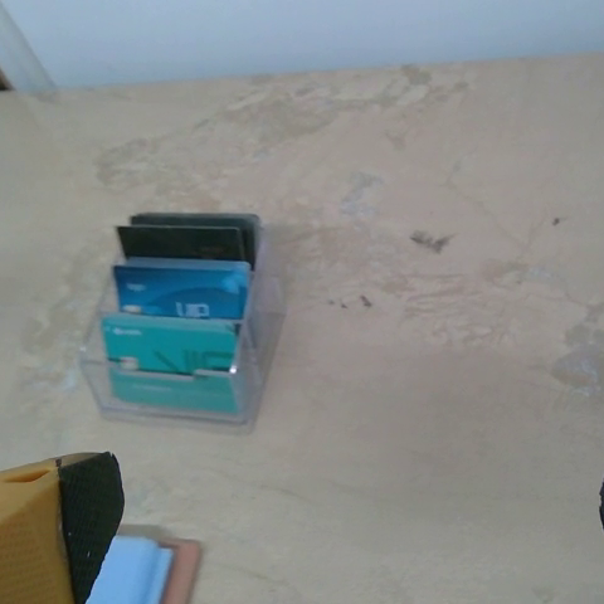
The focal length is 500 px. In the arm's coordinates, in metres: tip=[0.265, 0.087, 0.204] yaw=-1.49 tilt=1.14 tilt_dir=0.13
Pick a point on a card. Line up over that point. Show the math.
Card: at (140, 239)
Spot straight below the gripper: below the picture
Error right in the picture ≈ -0.156 m
Error up in the picture ≈ 0.195 m
Picture right, in the arm's axes = (cos(yaw), sin(yaw)) = (cos(-1.49), sin(-1.49)) = (0.081, -0.997)
Picture up, in the arm's axes = (-sin(yaw), cos(yaw)) = (0.997, 0.081)
Move = error right × picture right + error up × picture up = -0.156 × (0.081, -0.997) + 0.195 × (0.997, 0.081) = (0.182, 0.171) m
Target = tip + move = (0.265, 0.087) + (0.182, 0.171) = (0.447, 0.258) m
Length of the move = √(0.182² + 0.171²) = 0.250 m
Lined up before the move (within 0.02 m)? 0.250 ≥ 0.02, so no
